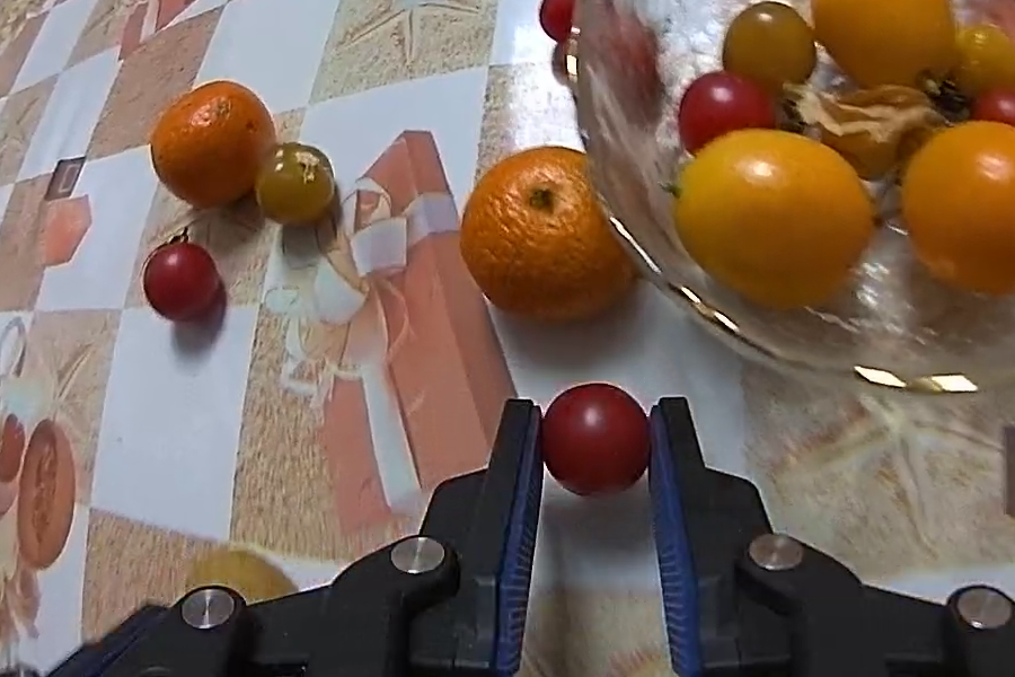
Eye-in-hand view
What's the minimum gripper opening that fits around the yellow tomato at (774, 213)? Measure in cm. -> It's about 3.6 cm across.
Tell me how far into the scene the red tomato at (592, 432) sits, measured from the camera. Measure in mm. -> Around 112 mm.
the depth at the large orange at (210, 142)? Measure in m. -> It's roughly 0.173 m from the lens.
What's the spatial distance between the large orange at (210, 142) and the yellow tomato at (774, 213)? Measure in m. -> Around 0.152 m, point to point.
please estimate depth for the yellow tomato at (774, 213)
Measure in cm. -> That's 11.6 cm.
